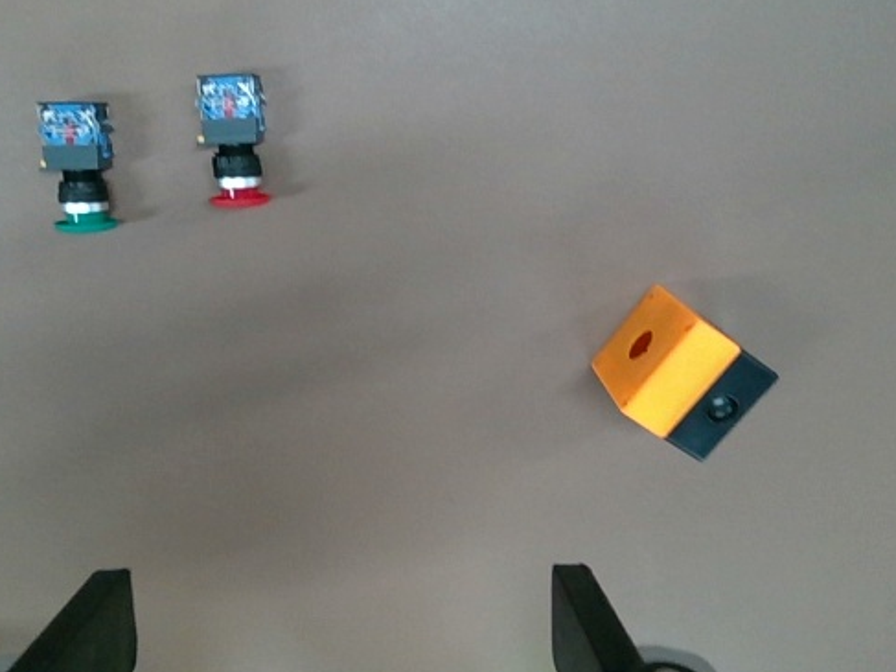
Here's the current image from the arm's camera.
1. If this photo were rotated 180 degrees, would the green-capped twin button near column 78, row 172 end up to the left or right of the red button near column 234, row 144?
right
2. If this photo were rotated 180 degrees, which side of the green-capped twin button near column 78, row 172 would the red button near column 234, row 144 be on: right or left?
left
